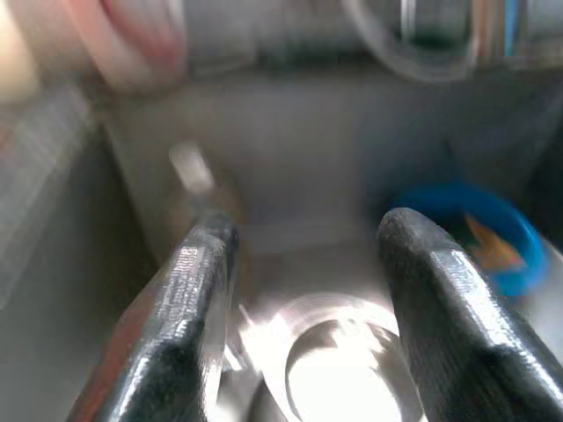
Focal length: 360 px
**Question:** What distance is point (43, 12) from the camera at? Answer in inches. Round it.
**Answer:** About 12 in from the camera.

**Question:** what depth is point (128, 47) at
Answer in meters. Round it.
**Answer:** Approximately 0.29 m.

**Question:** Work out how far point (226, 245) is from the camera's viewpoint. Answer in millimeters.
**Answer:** Roughly 81 mm from the viewpoint.

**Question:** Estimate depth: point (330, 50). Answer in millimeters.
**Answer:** That's 337 mm.

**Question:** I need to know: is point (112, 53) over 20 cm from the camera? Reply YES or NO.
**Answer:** YES.

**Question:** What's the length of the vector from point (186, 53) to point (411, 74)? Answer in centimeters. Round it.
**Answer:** They're about 22 cm apart.

